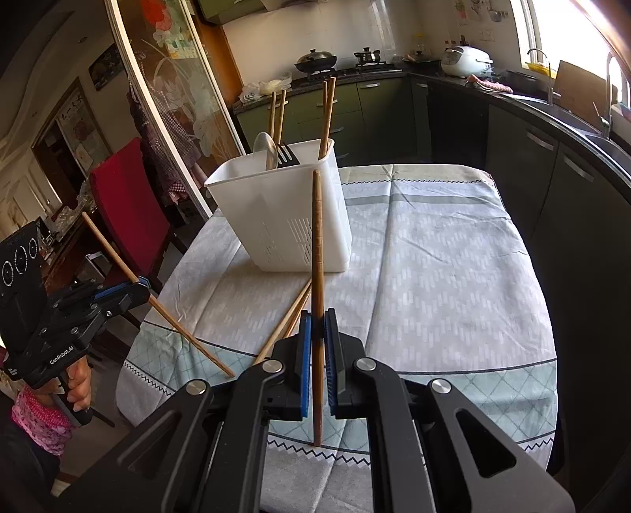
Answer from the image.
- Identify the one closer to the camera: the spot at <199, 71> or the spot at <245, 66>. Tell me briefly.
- I'd say the spot at <199, 71>.
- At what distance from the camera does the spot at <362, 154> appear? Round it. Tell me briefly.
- It's about 173 cm away.
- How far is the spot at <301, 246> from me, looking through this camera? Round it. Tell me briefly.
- 29 cm.
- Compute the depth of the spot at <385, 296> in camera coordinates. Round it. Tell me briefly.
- Looks like 27 cm.
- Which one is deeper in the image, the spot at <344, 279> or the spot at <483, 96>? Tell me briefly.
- It would be the spot at <483, 96>.
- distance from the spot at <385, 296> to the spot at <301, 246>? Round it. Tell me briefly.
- It comes to 12 cm.
